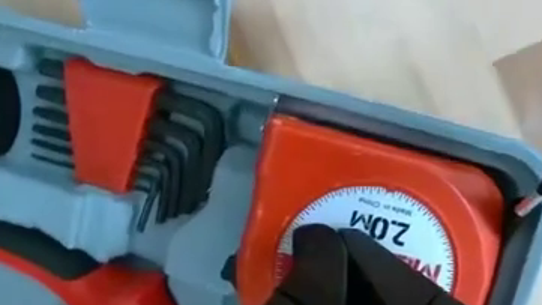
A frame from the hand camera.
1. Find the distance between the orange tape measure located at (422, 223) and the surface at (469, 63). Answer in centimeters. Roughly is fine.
~4 centimeters
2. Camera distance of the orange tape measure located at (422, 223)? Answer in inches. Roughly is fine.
~4 inches
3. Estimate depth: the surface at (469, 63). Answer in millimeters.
~117 millimeters
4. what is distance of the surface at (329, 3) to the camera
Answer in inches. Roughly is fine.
~5 inches
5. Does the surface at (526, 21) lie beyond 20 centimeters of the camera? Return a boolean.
false
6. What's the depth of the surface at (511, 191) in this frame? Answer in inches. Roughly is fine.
~4 inches
